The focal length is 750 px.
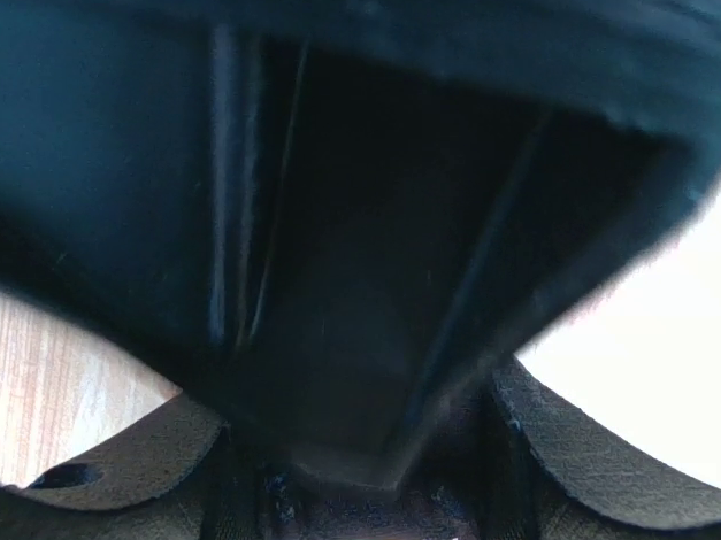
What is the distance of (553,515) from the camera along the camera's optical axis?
0.063m

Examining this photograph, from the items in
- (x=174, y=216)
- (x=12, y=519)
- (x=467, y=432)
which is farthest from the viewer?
(x=467, y=432)

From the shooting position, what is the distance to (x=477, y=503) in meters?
0.104

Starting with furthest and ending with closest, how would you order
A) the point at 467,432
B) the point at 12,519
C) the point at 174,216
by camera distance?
the point at 467,432, the point at 174,216, the point at 12,519

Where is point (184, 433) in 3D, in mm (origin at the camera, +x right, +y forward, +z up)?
(-20, 88, -19)

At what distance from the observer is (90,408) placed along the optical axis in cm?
15.7

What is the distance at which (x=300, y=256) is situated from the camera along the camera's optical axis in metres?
0.065

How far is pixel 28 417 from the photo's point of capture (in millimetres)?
157

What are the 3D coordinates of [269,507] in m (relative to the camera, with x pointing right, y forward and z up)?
(-0.013, 0.106, -0.033)

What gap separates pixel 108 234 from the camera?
63 millimetres

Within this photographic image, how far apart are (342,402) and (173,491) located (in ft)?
0.062

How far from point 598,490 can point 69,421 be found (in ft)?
0.400

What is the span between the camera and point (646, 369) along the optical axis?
0.159m

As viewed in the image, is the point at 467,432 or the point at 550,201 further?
the point at 467,432

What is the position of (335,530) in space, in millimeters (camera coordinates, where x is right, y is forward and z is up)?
(-4, 108, -37)

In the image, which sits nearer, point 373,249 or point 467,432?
point 373,249

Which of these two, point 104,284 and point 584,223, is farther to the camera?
point 104,284

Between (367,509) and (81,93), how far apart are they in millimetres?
73

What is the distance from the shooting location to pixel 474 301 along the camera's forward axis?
2.48 inches

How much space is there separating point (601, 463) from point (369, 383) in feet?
0.085

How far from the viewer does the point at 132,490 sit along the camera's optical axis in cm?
6.7

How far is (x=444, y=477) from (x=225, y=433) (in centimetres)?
3.3

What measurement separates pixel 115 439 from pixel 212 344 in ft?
0.080
